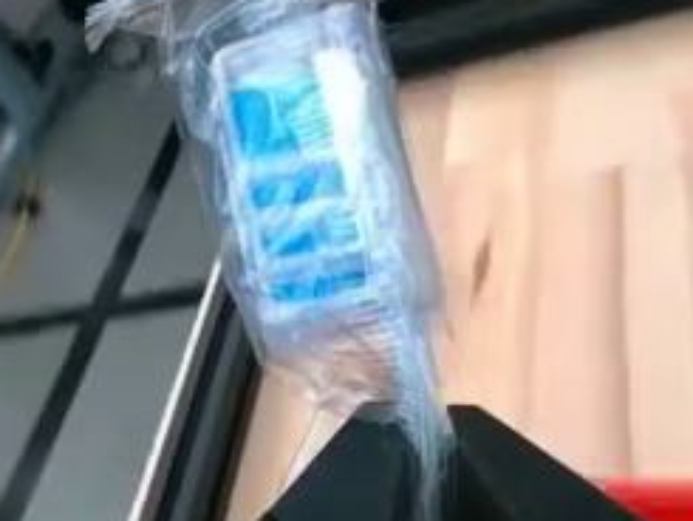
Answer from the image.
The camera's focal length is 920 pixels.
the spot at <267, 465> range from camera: 12.1 in.
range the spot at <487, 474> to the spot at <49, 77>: 111.1 in.
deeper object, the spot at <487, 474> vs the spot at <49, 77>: The spot at <49, 77>.
